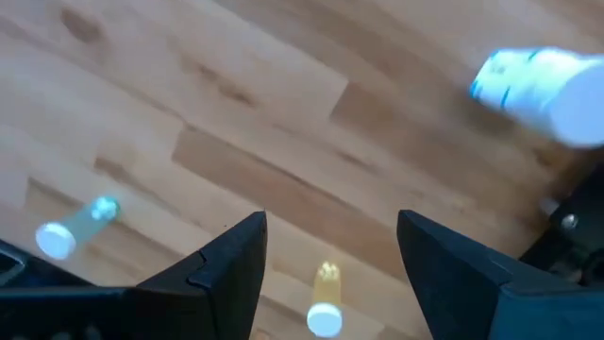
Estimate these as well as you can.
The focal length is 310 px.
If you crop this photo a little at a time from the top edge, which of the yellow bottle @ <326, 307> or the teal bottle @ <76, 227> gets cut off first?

The teal bottle.

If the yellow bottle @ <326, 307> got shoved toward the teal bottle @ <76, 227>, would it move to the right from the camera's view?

No.

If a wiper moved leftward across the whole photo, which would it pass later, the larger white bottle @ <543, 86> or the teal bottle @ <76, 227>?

The teal bottle.

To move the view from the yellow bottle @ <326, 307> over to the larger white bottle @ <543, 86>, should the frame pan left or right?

Right.

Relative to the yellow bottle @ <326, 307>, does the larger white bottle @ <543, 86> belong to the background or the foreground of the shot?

The foreground.

